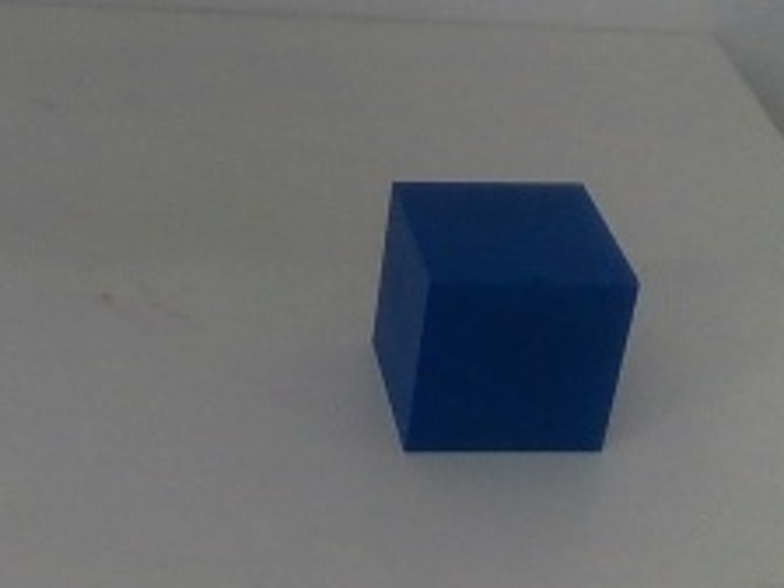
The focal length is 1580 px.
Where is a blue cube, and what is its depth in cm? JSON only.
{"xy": [509, 278], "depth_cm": 37.8}
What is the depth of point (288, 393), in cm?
42.7
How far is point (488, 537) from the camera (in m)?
0.384
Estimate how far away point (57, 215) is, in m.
0.493
